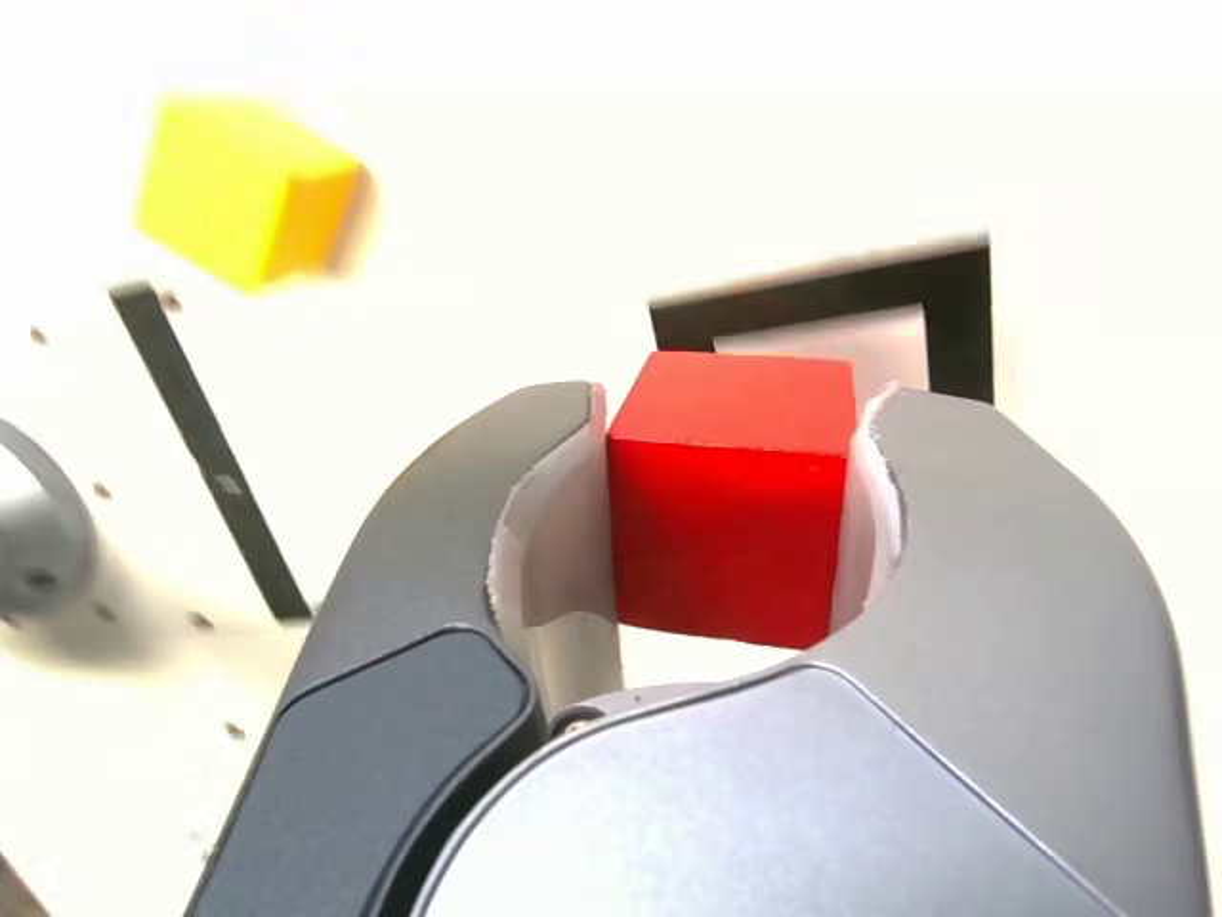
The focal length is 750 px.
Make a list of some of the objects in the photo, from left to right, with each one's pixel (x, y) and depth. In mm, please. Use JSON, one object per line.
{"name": "black flat strip", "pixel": [140, 308], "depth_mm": 267}
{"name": "yellow cube", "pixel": [239, 190], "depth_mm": 197}
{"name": "black square frame", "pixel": [951, 285], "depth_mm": 212}

